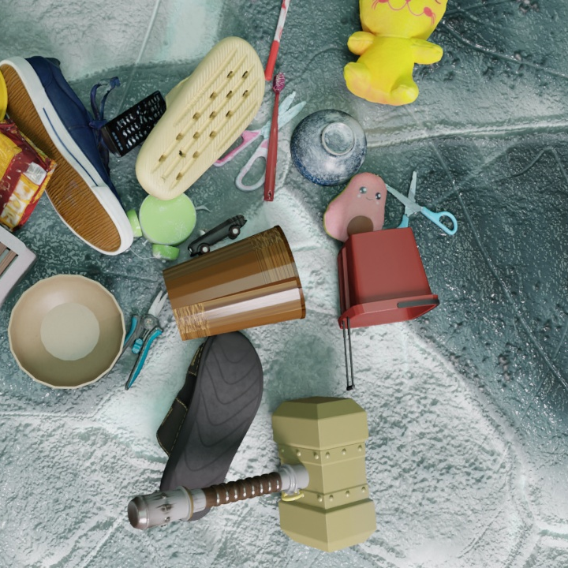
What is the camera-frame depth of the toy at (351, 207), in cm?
104.6
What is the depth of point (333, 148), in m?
1.012
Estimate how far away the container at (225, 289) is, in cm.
98.0
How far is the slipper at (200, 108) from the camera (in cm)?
100.7
